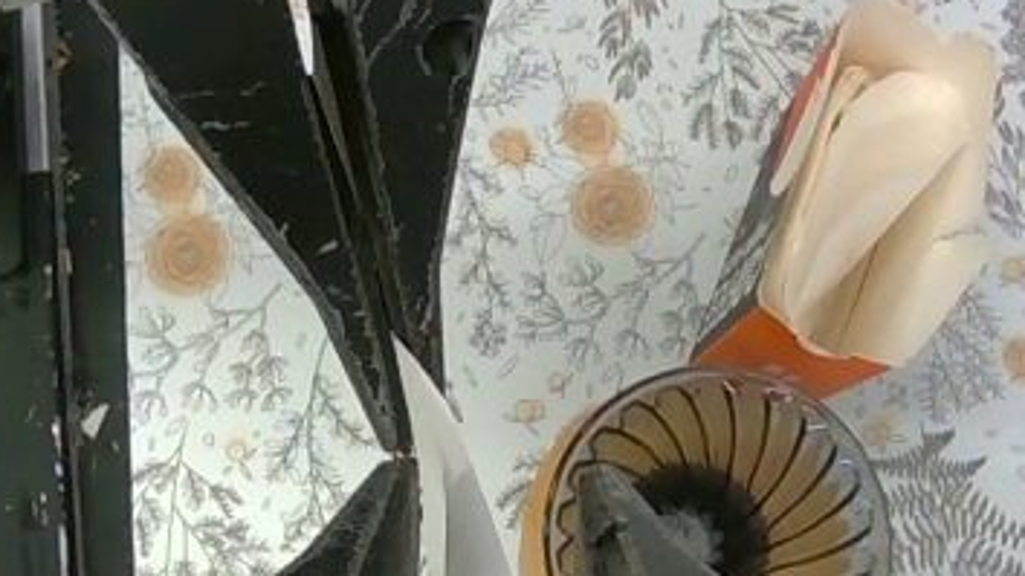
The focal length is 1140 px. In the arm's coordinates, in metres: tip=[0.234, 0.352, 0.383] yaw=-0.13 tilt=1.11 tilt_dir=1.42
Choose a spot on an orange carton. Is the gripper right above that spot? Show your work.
Orange carton: pixel (852, 259)
Where the gripper would land: (487, 512)
Error right in the picture ≈ 0.147 m
Error up in the picture ≈ 0.116 m
Picture right, in the arm's axes = (cos(yaw), sin(yaw)) = (cos(-0.13), sin(-0.13)) = (0.992, -0.130)
Picture up, in the arm's axes = (-sin(yaw), cos(yaw)) = (0.130, 0.992)
Move = error right * picture right + error up * picture up = 0.147 * (0.992, -0.130) + 0.116 * (0.130, 0.992) = (0.161, 0.096) m
Target = tip + move = (0.234, 0.352) + (0.161, 0.096) = (0.395, 0.448) m
Length of the move = sqrt(0.161^2 + 0.096^2) = 0.187 m
Lined up (within 0.02 m)? 0.187 >= 0.02, so no
